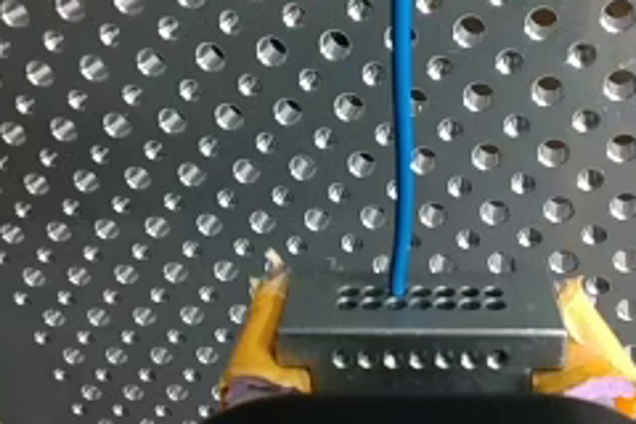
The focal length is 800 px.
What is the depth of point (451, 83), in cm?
23.3
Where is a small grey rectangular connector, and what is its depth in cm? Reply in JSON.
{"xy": [462, 337], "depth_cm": 12.0}
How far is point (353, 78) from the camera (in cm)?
23.8
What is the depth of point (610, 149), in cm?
23.6
